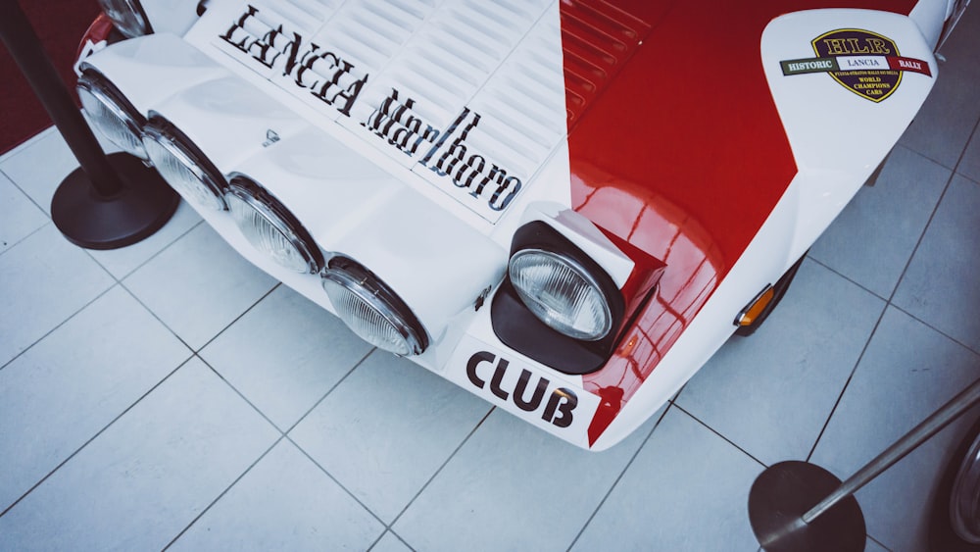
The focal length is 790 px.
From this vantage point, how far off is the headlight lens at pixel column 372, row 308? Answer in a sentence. Seen from the camera, the headlight lens at pixel column 372, row 308 lies at a depth of 1.18 m.
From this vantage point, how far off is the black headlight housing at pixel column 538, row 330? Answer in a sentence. Seen from the camera, the black headlight housing at pixel column 538, row 330 lies at a depth of 1.26 m.
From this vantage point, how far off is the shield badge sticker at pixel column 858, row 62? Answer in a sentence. Seen from the camera, the shield badge sticker at pixel column 858, row 62 lies at a depth of 1.34 m.
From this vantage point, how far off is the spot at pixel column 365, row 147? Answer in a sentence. Seen from the camera, the spot at pixel column 365, row 147 lies at a depth of 1.32 m.
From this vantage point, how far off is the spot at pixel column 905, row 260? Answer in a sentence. Seen from the camera, the spot at pixel column 905, row 260 lies at a depth of 1.90 m.
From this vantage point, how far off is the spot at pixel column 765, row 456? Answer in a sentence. Seen from the camera, the spot at pixel column 765, row 456 lies at a depth of 1.62 m.
